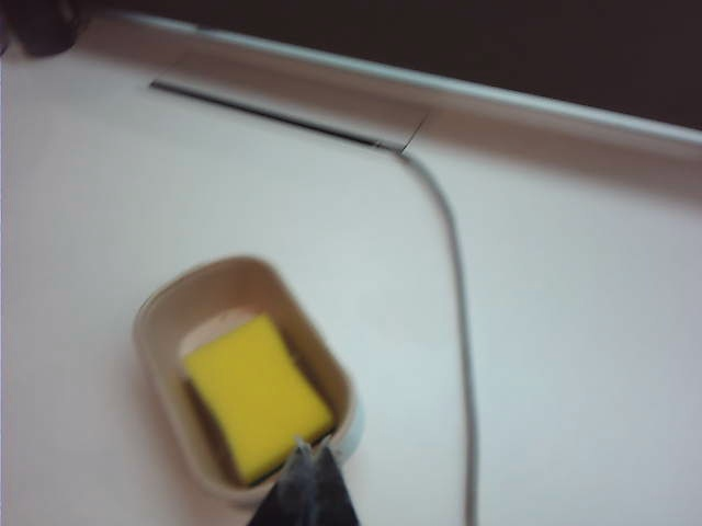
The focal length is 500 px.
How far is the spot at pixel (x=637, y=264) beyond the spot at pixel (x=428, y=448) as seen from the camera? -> Around 3.7 in.
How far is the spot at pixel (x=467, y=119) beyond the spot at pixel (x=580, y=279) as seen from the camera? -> Around 6.3 in.
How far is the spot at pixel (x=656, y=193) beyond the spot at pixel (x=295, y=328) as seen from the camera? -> Around 4.7 in.
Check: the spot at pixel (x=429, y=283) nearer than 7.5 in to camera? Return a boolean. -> False
